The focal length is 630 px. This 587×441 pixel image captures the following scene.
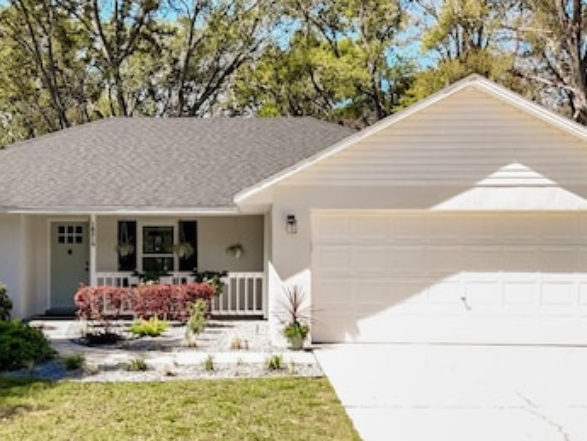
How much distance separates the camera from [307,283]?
36.7 feet

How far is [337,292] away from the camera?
1153 cm

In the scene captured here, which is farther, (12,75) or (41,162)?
(12,75)

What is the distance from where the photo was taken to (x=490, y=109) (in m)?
11.4

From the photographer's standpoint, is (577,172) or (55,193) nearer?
(577,172)

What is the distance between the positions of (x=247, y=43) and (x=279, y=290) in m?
19.8

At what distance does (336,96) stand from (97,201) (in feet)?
58.2

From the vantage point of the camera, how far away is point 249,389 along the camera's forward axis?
8037 millimetres

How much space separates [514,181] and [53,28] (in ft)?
76.6

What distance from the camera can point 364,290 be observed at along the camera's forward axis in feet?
38.0

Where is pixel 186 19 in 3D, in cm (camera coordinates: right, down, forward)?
(-491, -906, 2831)

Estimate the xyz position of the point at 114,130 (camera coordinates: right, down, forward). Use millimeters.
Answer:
(-5194, -2615, 17763)

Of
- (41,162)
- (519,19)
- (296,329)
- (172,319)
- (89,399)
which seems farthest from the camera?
(519,19)

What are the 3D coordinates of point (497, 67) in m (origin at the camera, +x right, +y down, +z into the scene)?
(7.43, -5.64, 24.67)

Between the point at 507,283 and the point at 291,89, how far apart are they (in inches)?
807

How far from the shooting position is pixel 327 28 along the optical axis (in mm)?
29001

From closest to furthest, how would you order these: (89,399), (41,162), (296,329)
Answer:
(89,399) → (296,329) → (41,162)

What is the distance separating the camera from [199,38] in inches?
1123

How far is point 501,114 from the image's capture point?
11.4 m

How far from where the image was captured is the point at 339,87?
28.5 metres

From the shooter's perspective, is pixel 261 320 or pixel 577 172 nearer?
pixel 577 172

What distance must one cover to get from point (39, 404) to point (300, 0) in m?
24.5

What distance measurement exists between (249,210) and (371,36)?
17229mm
